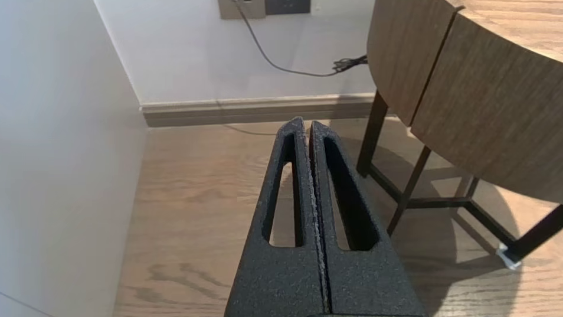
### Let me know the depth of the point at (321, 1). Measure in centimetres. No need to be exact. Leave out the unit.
72

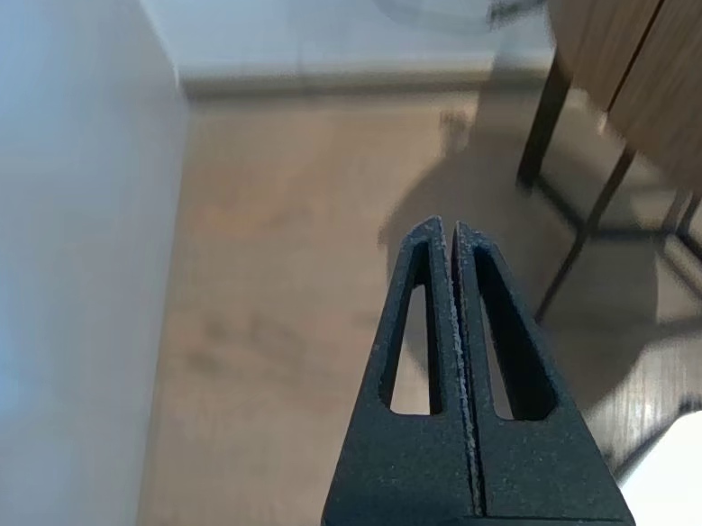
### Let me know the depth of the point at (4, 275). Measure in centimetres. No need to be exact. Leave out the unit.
51

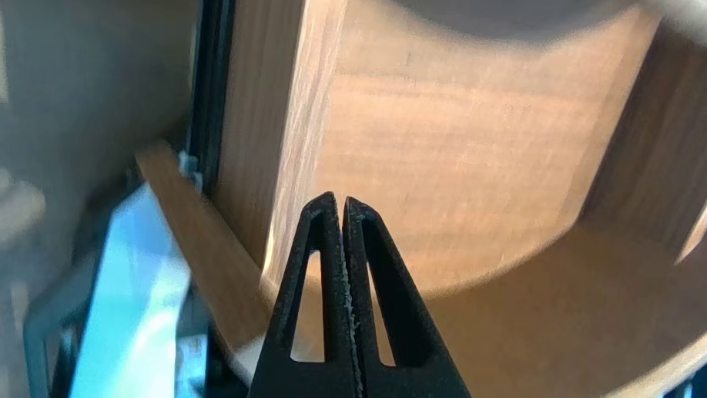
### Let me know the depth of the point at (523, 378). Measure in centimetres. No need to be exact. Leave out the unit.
23

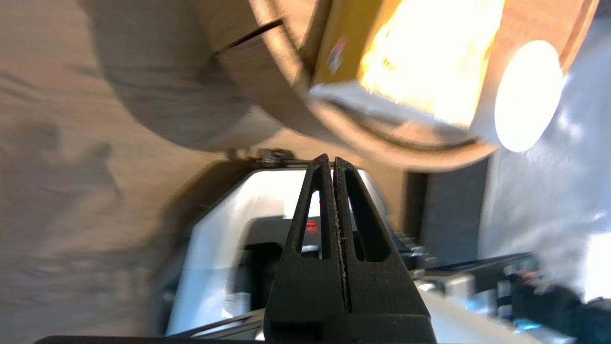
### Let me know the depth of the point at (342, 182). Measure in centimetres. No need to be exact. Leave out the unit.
11

